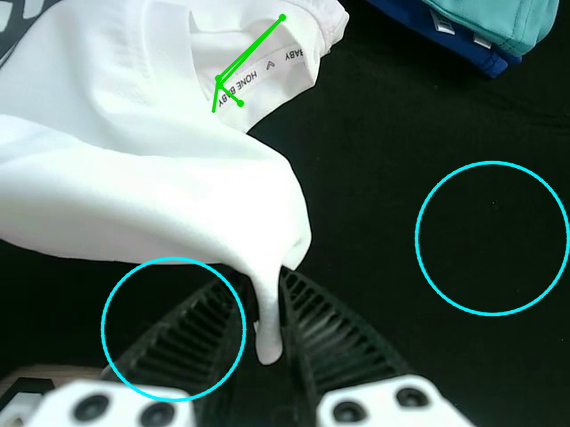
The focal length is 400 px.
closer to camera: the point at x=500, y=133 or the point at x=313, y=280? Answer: The point at x=313, y=280
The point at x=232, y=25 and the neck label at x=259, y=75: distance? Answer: 1.1 inches
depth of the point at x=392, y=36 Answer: 10.3 inches
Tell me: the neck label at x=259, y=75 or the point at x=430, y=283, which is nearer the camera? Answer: The neck label at x=259, y=75
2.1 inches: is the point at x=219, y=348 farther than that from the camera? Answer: Yes
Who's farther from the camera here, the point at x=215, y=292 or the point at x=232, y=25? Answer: The point at x=232, y=25
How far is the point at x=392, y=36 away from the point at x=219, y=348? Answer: 9.3 inches
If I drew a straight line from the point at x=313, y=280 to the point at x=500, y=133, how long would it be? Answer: 7.2 inches
